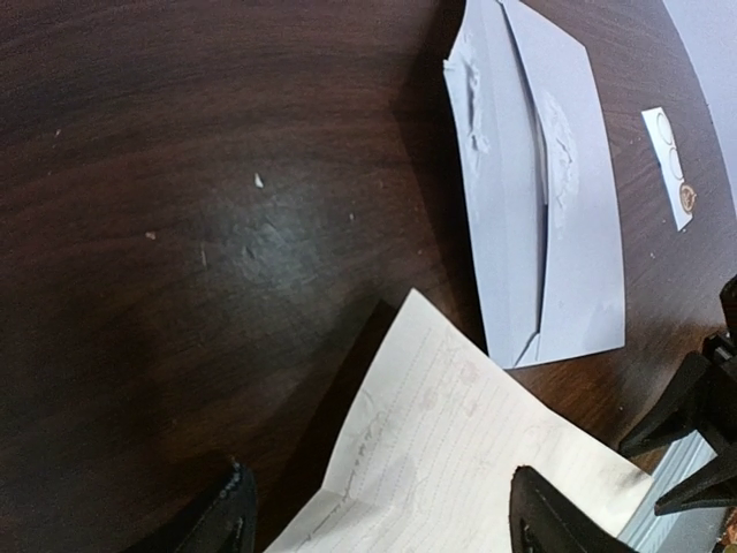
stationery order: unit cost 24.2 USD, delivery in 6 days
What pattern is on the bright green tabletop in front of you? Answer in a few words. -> It's dark brown, with wood grain.
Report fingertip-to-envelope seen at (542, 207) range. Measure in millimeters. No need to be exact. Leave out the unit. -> 150
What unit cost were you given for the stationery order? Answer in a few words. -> 24.2 USD
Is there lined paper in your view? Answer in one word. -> Yes
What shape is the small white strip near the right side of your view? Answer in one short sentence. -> It is a narrow rectangle.
